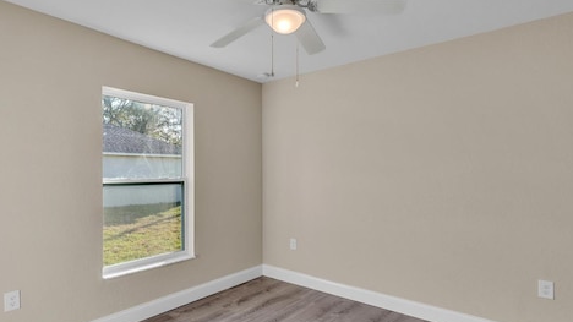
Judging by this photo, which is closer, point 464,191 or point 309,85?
point 464,191

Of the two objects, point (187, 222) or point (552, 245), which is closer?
point (552, 245)

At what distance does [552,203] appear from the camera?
248 cm

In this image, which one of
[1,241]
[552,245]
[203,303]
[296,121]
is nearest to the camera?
[1,241]

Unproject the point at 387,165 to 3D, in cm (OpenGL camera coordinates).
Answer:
(94, -5, -323)

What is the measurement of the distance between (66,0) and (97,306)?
222cm

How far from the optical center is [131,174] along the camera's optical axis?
293cm

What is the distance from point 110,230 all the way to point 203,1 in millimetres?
1947

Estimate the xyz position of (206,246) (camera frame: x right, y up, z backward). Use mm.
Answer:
(-848, -903, -3455)

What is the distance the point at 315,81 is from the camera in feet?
12.2

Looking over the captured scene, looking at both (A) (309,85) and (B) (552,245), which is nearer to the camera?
(B) (552,245)

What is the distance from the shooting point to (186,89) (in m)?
3.31

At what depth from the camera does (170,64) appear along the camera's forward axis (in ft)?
10.4

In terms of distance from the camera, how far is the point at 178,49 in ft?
9.90

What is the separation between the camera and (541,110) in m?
2.54

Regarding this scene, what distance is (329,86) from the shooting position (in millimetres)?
3612

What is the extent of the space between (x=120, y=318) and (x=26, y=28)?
2268mm

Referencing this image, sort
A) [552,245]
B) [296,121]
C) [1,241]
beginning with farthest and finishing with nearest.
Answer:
[296,121] > [552,245] > [1,241]

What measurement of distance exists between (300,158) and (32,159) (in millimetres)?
2492

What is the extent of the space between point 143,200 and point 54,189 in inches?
31.3

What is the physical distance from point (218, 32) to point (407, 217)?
2262 millimetres

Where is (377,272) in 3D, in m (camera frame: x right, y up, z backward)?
(0.87, -1.08, -3.25)

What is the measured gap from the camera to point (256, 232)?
406 centimetres
